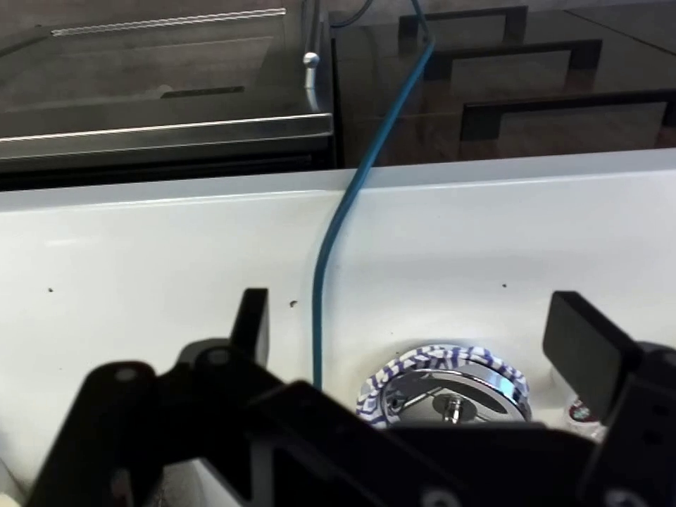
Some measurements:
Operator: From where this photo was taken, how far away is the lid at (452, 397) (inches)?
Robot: 17.1 in.
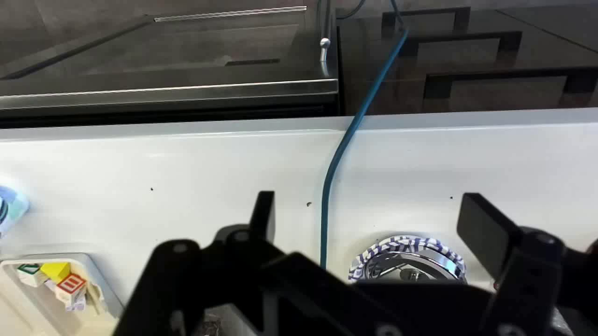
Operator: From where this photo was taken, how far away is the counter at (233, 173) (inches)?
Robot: 16.9 in.
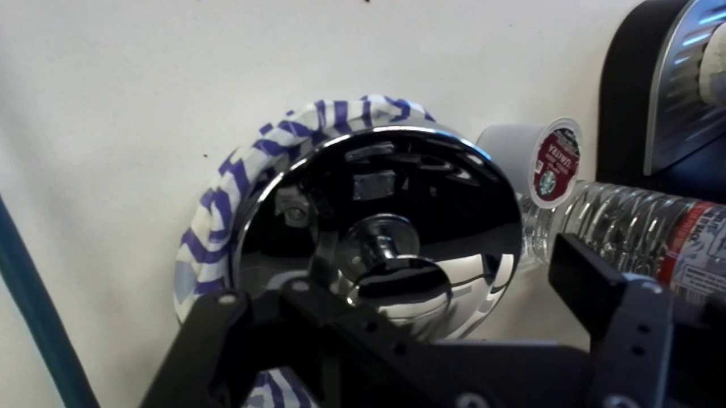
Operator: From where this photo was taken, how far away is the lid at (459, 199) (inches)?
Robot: 6.9 in.
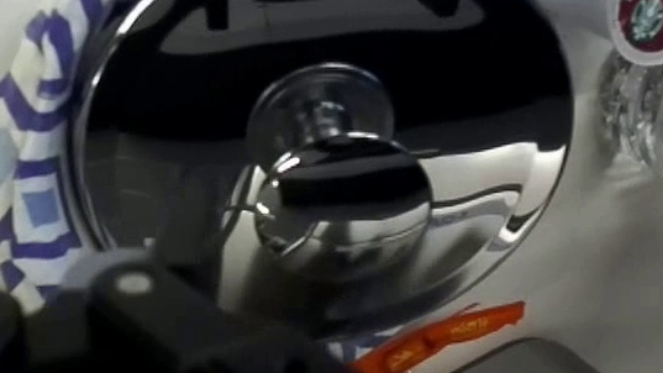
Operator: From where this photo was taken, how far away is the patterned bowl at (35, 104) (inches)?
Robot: 7.7 in.
